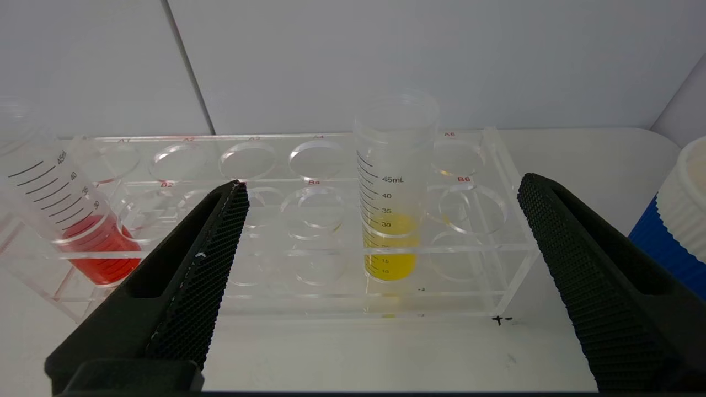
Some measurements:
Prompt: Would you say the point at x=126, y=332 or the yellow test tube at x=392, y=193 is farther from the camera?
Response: the yellow test tube at x=392, y=193

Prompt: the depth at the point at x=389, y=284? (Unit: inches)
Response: It's 8.4 in away.

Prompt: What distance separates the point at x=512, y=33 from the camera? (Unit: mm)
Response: The depth is 263 mm.

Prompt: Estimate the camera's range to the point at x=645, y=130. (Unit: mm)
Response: The point at x=645, y=130 sits about 322 mm away.

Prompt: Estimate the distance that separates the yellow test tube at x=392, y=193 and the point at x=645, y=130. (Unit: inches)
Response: Just about 12.4 in.

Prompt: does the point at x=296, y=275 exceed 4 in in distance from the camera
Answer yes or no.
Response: Yes.

